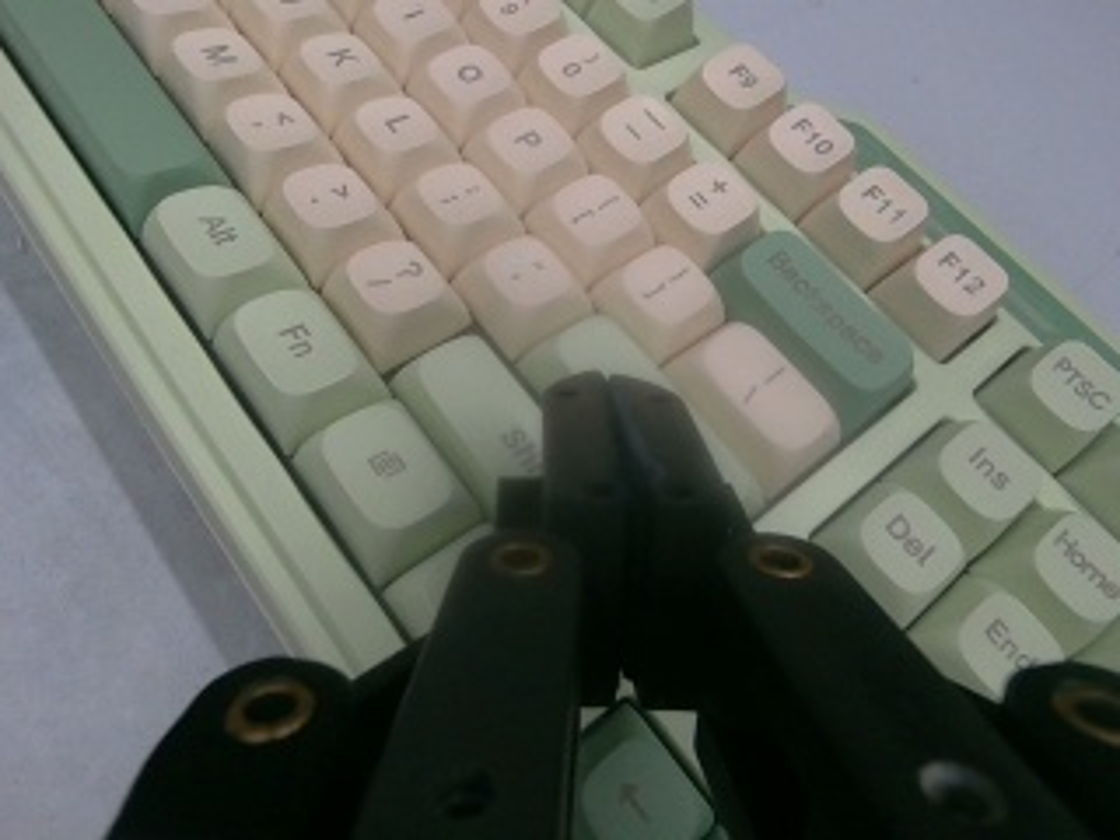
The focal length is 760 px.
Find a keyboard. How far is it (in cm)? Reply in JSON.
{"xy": [390, 208], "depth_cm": 13.0}
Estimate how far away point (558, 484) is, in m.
0.079
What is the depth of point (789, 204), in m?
0.144
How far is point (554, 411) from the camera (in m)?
0.094
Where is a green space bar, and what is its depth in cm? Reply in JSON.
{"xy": [127, 131], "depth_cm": 12.2}
